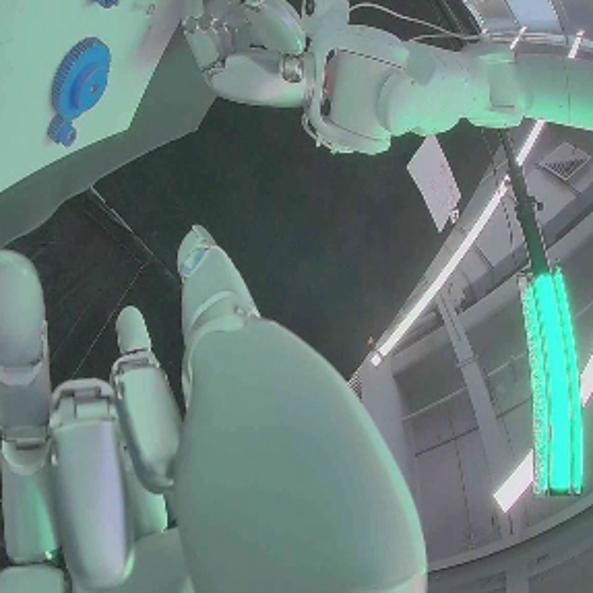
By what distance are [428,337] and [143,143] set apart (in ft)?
9.819

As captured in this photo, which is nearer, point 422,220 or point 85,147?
point 85,147

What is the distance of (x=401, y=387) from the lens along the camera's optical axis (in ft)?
9.303

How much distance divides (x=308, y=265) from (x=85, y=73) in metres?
1.007

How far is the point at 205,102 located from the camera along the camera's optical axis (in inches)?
24.77

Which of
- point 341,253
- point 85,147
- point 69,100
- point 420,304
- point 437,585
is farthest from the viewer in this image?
point 420,304

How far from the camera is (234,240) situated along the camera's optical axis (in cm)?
101.7

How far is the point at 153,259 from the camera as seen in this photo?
0.869m

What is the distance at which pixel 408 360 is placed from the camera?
2783mm

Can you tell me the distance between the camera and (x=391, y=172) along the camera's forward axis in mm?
1172

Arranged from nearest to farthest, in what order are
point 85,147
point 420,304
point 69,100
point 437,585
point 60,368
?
1. point 69,100
2. point 85,147
3. point 60,368
4. point 437,585
5. point 420,304

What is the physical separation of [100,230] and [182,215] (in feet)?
0.980

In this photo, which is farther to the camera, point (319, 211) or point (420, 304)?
point (420, 304)

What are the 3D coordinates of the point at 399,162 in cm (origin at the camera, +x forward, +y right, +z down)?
(117.4, 46.1, -46.6)

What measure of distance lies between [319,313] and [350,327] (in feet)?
0.545

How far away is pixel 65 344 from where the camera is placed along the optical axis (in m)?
0.556

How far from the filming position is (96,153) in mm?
285

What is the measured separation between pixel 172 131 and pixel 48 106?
429 millimetres

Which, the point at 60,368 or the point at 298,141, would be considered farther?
the point at 298,141

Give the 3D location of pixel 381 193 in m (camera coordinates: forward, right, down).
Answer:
(1.177, 0.367, -0.351)

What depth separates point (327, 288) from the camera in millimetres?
1190

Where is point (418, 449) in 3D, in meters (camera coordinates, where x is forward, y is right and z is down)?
(2.704, 1.357, 1.209)

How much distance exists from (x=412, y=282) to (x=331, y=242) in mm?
449
